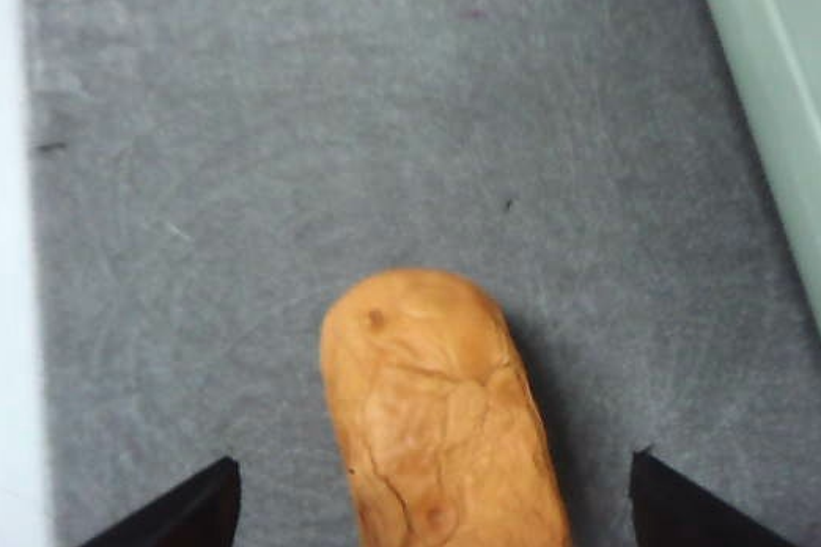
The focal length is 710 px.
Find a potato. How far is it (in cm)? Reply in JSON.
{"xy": [464, 539], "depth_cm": 15.0}
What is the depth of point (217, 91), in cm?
22.9
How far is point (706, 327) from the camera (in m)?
0.205
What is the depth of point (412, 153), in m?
0.222
